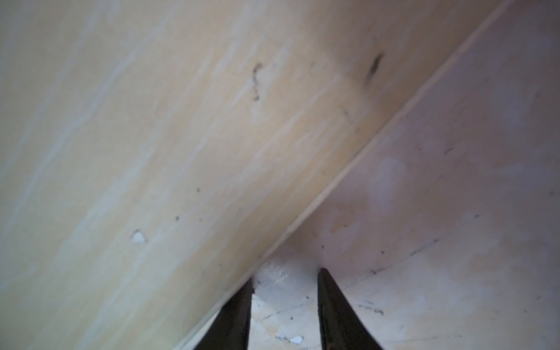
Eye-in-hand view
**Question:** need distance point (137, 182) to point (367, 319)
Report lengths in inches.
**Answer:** Close to 5 in.

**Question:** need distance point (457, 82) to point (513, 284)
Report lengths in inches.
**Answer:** Close to 4 in.

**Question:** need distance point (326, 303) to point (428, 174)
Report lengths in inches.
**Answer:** Close to 3 in.

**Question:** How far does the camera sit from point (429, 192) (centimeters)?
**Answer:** 9 cm, roughly.

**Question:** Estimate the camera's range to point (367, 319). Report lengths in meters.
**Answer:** 0.11 m or so.

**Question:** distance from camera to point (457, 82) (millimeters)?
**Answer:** I'd say 77 mm.

